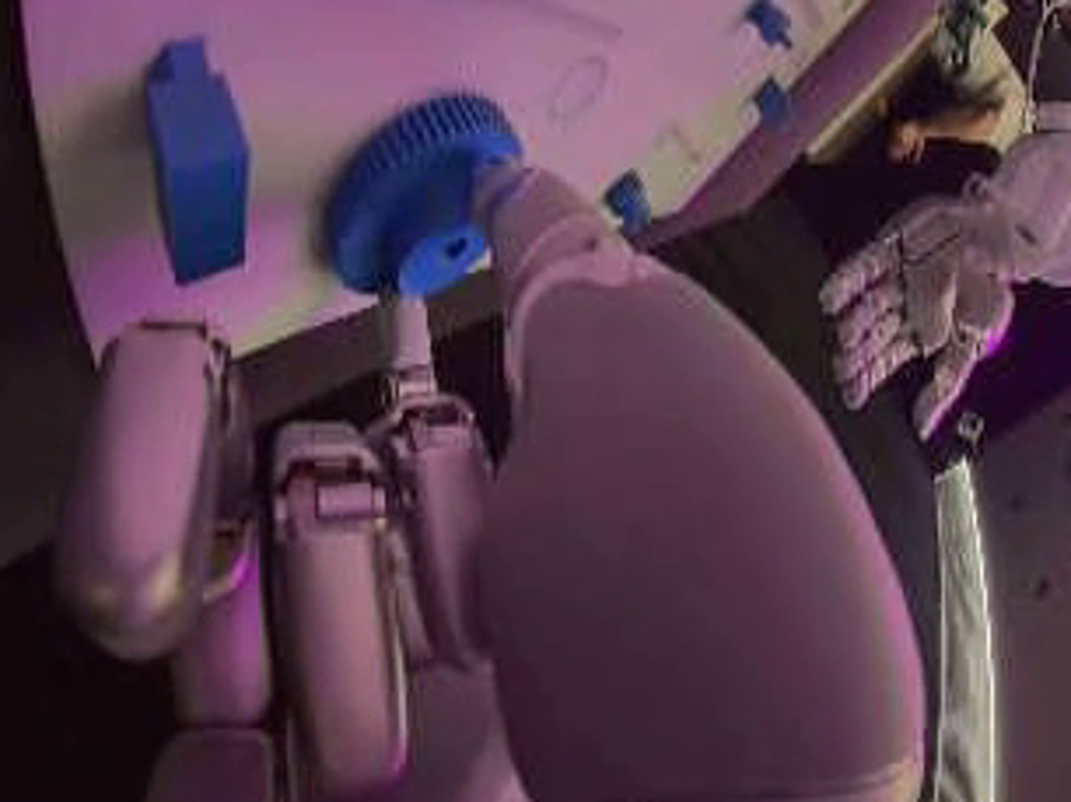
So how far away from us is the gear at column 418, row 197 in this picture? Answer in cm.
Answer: Depth: 11.3 cm.
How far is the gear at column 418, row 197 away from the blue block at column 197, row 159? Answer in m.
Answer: Close to 0.067 m.
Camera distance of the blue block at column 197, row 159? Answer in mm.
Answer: Maybe 50 mm.
